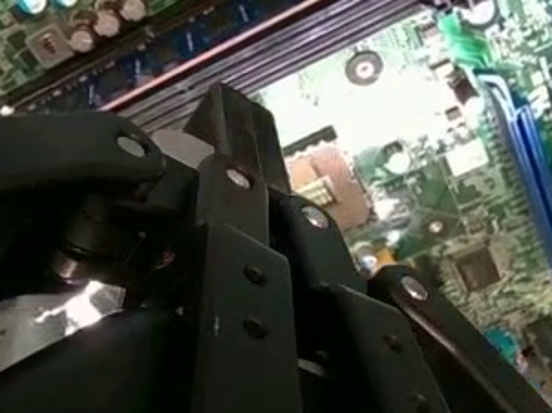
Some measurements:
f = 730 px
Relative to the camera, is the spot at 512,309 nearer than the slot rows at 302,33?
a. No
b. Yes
a
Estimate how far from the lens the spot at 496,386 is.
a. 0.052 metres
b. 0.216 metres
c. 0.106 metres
c
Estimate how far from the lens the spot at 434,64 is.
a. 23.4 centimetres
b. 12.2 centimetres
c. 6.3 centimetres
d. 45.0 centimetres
a
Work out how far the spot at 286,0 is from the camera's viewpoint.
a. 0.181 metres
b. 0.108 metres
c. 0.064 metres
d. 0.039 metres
a
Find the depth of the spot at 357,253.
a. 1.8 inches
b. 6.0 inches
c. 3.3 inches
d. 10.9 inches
d
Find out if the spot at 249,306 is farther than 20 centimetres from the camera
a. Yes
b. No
b
